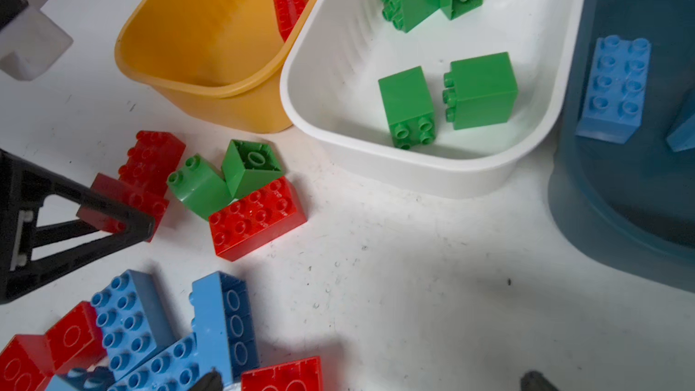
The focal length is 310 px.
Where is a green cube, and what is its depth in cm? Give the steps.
Position in the image: (479, 94)
Opposite edges: (442, 98), (516, 84)
Apparent size = √((516 - 442)² + (98 - 84)²) = 75 px
True size ≈ 4.6 cm
Depth = focal length × true size / apparent size = 310 × 4.6 / 75 = 19.0 cm
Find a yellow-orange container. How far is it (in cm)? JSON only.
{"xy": [200, 45], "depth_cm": 31.0}
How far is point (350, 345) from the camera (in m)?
0.195
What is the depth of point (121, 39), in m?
0.247
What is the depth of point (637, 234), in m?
0.125
